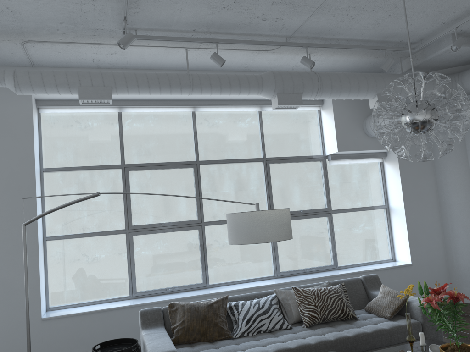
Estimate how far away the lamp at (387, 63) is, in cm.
454.9
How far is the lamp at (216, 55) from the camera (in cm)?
396.0
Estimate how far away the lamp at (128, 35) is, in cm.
338.8
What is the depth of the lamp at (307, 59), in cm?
426.0
